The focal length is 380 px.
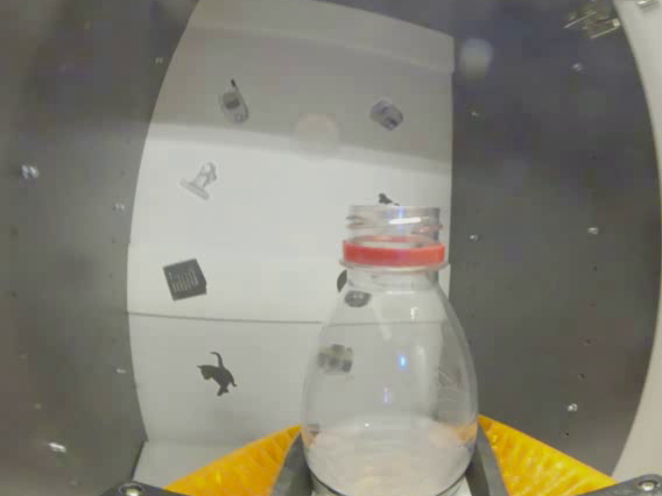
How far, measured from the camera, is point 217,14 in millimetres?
378

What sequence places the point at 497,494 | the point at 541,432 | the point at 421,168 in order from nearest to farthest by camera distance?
1. the point at 497,494
2. the point at 541,432
3. the point at 421,168

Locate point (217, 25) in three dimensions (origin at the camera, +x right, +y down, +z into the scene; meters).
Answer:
(-0.159, -0.315, 0.378)

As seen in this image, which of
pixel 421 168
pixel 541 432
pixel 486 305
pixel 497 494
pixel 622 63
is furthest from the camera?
pixel 421 168

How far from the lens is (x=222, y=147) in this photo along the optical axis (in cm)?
38.2

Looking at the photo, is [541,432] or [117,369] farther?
[117,369]

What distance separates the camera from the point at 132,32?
0.214 metres

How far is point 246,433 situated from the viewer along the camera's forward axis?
14.73 inches

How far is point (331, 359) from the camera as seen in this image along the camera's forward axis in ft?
0.343

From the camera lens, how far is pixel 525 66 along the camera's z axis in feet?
1.005

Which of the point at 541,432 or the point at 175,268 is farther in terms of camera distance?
the point at 175,268

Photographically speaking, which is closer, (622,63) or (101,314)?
(622,63)

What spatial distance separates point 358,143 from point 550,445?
0.416 metres

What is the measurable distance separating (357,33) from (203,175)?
29.8cm

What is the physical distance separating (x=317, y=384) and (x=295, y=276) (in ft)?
0.953

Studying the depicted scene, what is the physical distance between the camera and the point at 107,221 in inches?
10.97

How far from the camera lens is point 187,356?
36.4 centimetres

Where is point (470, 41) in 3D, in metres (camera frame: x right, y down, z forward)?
(0.180, -0.325, 0.411)

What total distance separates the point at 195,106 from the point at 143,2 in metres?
0.172

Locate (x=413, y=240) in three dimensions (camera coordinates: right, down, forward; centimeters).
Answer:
(2.2, -0.2, 9.9)

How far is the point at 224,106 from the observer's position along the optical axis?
15.09 inches

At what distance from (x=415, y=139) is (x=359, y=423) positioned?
1.372ft

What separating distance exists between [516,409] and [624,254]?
19.8cm
